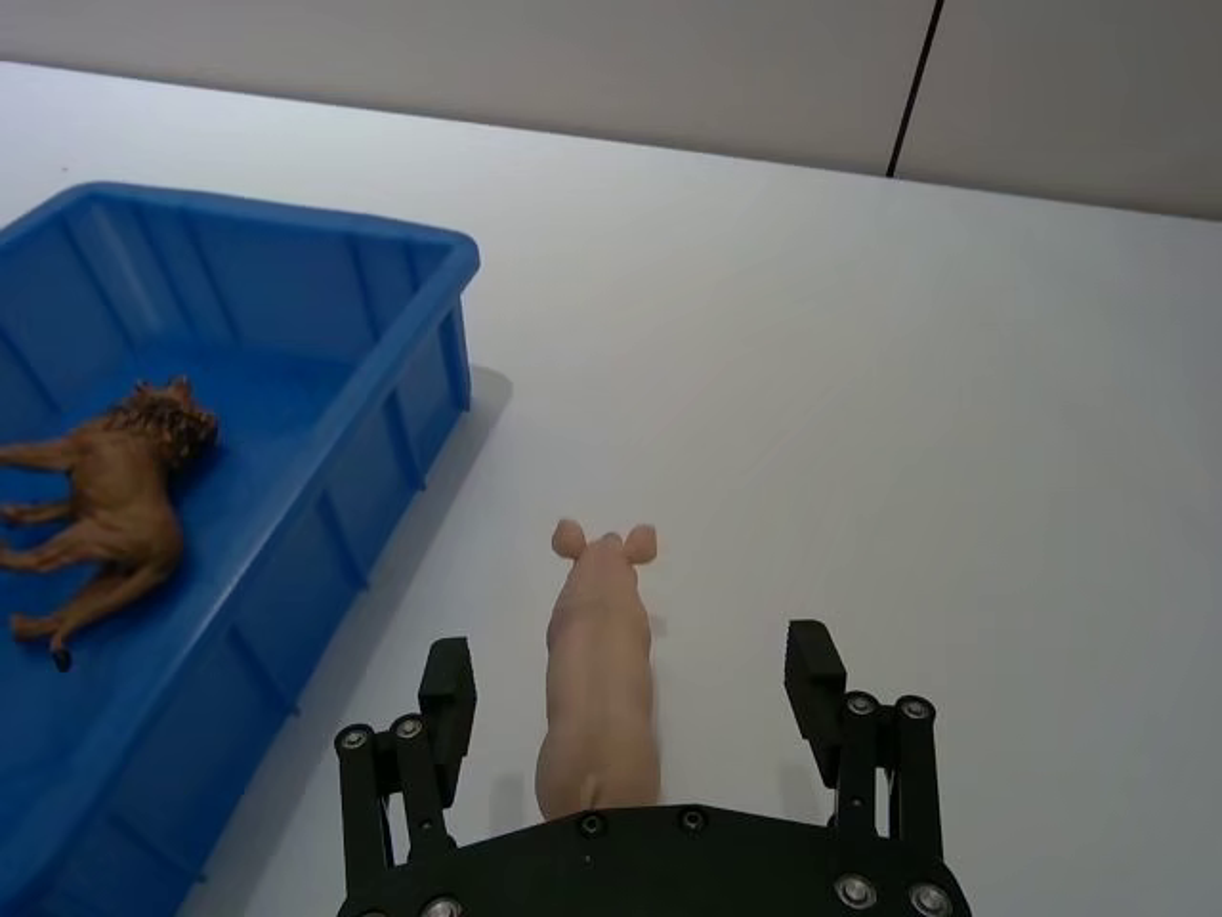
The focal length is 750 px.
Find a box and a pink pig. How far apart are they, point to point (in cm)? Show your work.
Box: pixel (289, 214), depth ≈ 29.4 cm
Pink pig: pixel (596, 669), depth ≈ 18.4 cm
Offset in the image plane ≈ 19.1 cm
Depth offset = 29.4 - 18.4 = 11.0 cm
Straight-line distance = √(offset in the image plane² + depth offset²) = √(19.1² + 11.0²) = 22.0 cm
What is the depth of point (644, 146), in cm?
51.0
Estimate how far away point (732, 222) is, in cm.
43.6
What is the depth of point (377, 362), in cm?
23.8
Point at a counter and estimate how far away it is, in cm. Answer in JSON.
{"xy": [955, 383], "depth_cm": 34.5}
